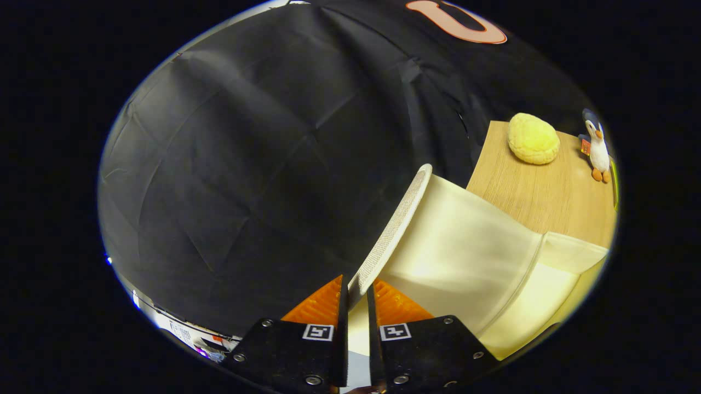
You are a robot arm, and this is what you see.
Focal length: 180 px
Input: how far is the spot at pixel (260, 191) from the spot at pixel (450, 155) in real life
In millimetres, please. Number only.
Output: 922
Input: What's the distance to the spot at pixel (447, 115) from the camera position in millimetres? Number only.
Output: 690
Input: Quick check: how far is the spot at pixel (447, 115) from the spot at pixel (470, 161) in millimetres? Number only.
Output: 343
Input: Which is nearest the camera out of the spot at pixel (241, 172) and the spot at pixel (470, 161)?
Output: spot at pixel (241, 172)
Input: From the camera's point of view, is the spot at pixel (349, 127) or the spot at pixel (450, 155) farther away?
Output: spot at pixel (450, 155)
